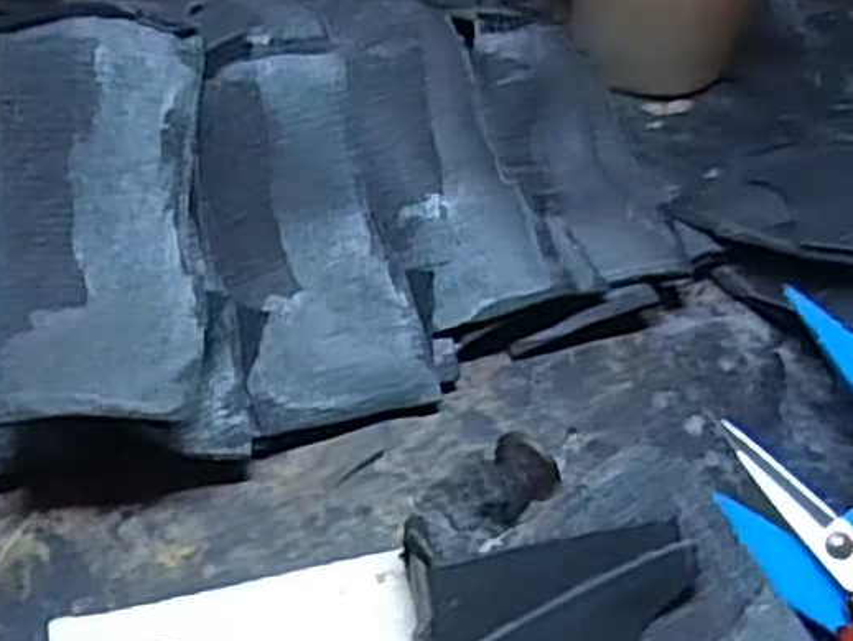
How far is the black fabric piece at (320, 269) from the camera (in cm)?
49.0
